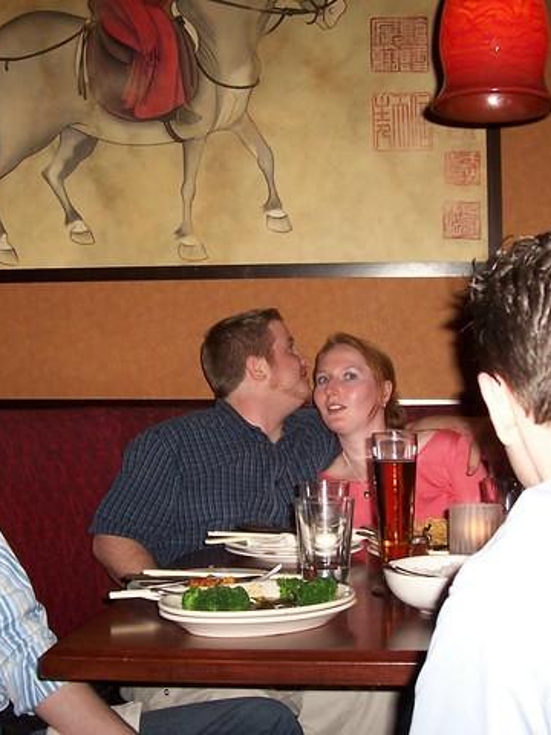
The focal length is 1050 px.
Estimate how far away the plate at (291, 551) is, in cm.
186.0
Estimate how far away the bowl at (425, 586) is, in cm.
150.5
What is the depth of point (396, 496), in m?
1.81
